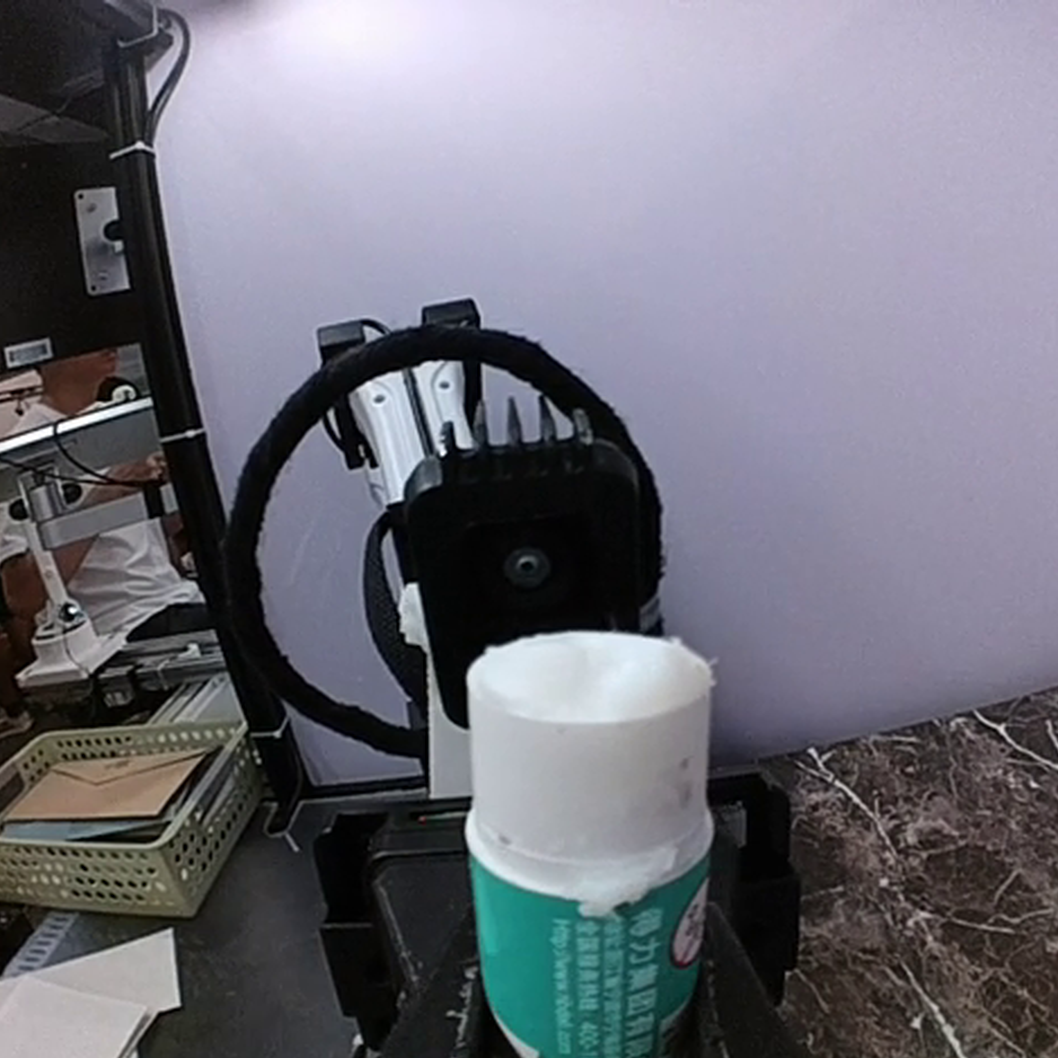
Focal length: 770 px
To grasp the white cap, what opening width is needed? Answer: approximately 0.019 metres
